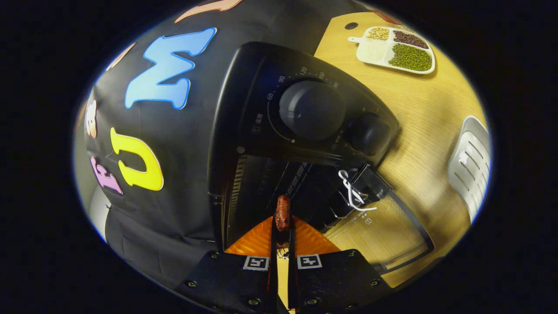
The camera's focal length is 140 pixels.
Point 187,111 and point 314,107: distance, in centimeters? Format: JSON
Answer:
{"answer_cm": 39.3}
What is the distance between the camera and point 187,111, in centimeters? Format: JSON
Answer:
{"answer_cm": 31.0}
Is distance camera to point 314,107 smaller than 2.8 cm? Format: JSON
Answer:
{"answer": false}
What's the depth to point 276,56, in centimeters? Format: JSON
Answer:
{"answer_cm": 5.5}
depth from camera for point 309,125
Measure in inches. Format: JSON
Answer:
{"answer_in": 2.7}
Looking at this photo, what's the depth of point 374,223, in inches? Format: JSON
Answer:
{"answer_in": 6.1}
